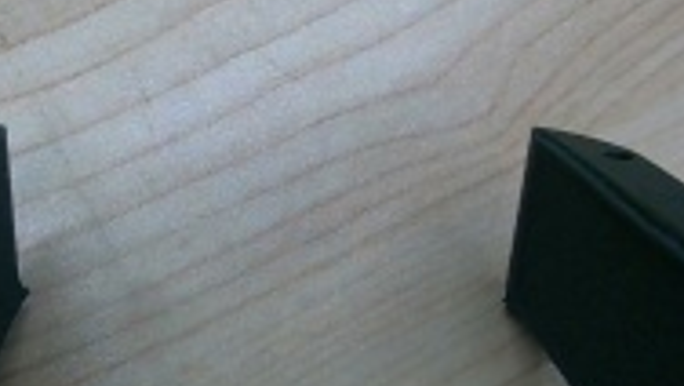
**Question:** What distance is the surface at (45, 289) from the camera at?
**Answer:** 103mm.

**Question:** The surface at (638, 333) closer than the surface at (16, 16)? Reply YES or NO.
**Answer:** YES.

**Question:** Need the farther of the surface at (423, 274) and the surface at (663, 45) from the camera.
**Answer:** The surface at (663, 45).

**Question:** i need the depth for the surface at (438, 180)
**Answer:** 120mm.

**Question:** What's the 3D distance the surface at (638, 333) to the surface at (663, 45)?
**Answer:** 74mm.

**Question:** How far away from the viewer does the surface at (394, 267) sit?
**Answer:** 113mm.

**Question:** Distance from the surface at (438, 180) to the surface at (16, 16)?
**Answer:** 71mm.

